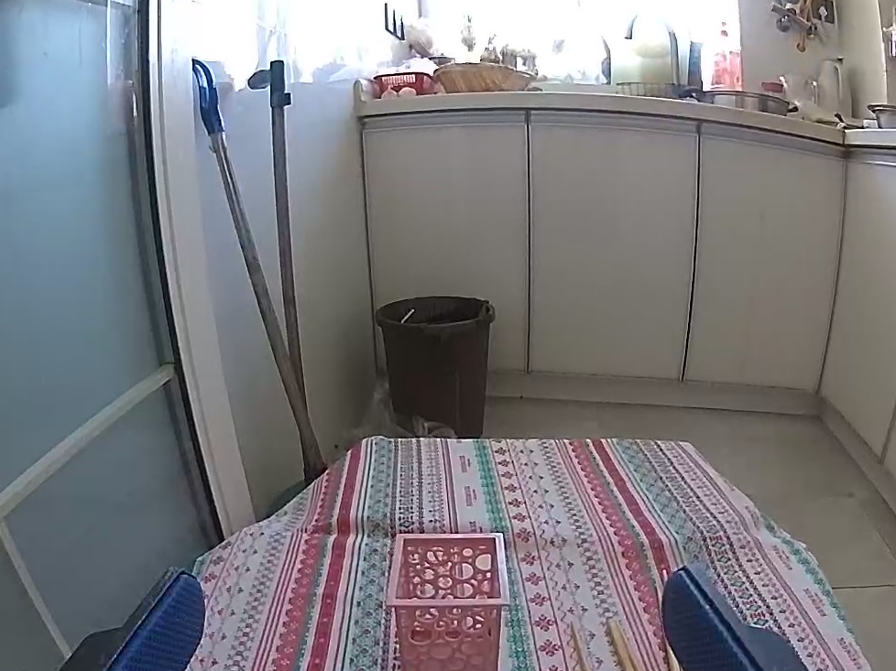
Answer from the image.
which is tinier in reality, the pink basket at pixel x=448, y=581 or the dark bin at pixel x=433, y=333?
pink basket
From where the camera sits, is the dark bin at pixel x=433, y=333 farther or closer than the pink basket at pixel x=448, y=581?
farther
